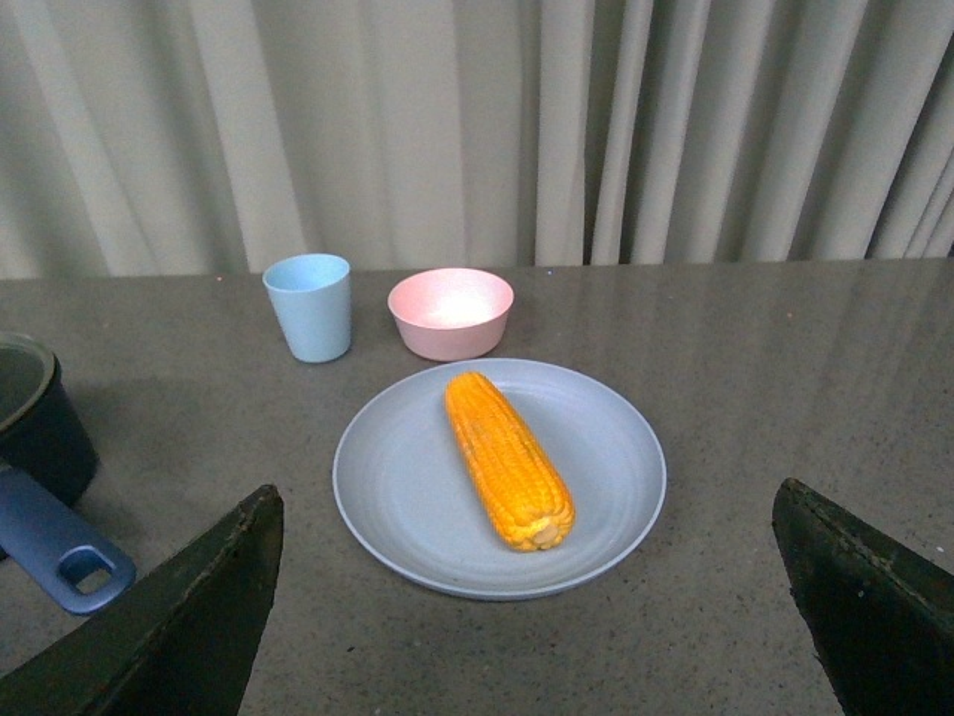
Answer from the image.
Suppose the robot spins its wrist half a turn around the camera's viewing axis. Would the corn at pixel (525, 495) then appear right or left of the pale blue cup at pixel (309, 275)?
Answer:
Left
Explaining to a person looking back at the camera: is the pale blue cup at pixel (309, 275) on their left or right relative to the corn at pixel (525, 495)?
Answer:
Right
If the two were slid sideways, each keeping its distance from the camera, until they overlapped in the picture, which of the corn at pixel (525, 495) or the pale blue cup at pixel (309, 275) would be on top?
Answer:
The corn
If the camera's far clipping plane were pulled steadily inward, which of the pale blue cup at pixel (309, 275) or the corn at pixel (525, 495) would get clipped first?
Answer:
The pale blue cup
